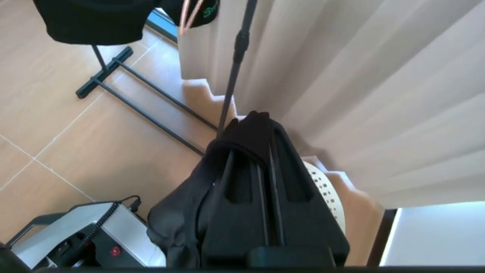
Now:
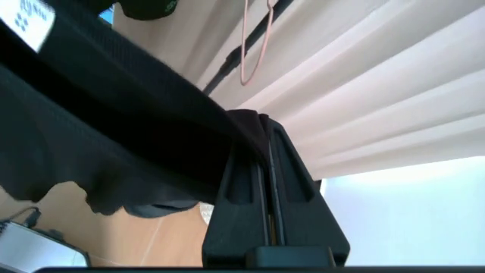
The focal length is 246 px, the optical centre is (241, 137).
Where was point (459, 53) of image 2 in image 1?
out of view
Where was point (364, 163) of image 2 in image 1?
[451, 189]
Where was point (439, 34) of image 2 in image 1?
out of view
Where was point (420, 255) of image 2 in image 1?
out of view
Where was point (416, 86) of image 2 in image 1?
out of view
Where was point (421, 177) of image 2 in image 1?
out of view
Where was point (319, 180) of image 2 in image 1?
[394, 208]
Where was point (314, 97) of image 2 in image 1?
[362, 96]
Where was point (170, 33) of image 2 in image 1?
[220, 41]
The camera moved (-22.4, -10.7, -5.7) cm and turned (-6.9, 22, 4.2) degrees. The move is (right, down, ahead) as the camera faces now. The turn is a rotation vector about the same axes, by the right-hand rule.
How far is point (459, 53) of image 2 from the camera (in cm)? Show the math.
In image 1: out of view, so can't triangulate
Estimated depth ≈ 64.1 cm
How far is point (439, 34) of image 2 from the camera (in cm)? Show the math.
In image 1: out of view, so can't triangulate
Estimated depth ≈ 61.1 cm
